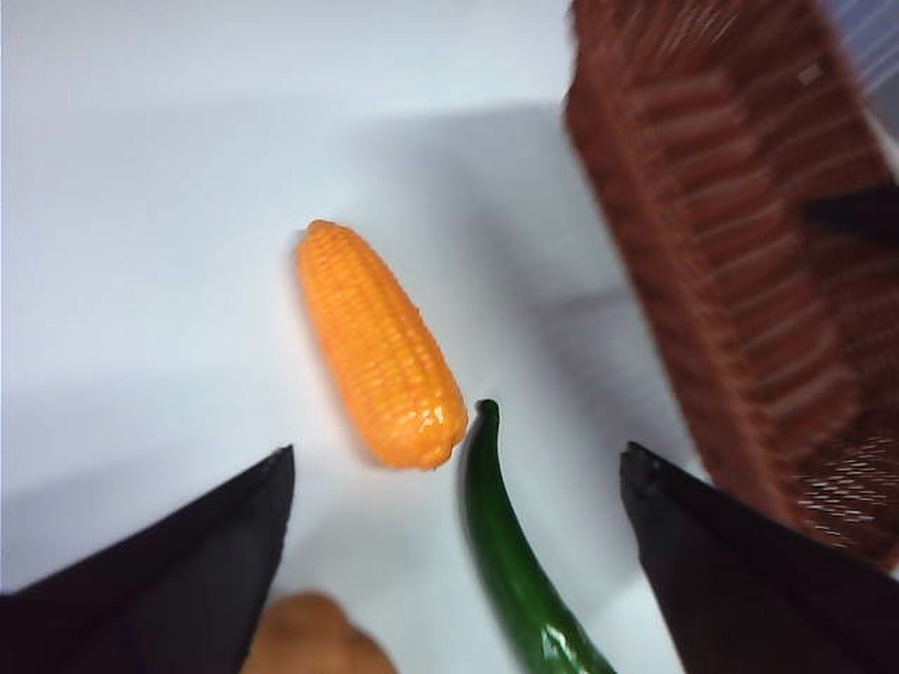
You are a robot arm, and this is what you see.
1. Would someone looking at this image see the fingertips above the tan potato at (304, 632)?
Yes.
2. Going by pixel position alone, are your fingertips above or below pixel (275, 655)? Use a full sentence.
The fingertips appear above pixel (275, 655) in the photo.
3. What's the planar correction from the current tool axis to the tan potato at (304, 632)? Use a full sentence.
The alignment correction needed for the tan potato at (304, 632) in the tool frame is 50 millimeters left and 88 millimeters down.
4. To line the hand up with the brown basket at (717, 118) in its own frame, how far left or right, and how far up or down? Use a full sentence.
Aligning the claw with the brown basket at (717, 118) in the gripper's frame takes 145 millimeters right and 61 millimeters up.
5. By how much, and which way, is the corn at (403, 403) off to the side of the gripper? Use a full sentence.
The side offset from the fingertips to the corn at (403, 403) works out to 24 millimeters left.
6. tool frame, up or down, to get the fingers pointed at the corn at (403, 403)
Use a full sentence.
For pointing at the corn at (403, 403), the required vertical shift in the end effector's frame is down.
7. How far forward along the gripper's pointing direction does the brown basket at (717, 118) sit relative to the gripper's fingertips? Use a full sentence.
Depth-wise, along the approach, the brown basket at (717, 118) lies in front of the fingers by 267 millimeters.
